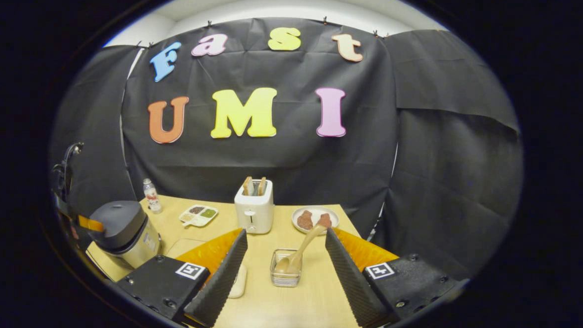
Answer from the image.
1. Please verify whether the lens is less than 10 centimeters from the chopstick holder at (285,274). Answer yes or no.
no
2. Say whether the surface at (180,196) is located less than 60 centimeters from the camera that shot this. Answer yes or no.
no
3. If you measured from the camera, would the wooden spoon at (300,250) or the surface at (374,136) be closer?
the wooden spoon at (300,250)
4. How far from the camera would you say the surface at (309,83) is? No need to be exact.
81 centimeters
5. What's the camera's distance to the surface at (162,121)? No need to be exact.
71 centimeters
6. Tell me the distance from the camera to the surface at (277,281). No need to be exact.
29 centimeters
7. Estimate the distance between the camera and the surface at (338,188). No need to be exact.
92 centimeters
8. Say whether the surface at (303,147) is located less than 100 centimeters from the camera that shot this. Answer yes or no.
yes
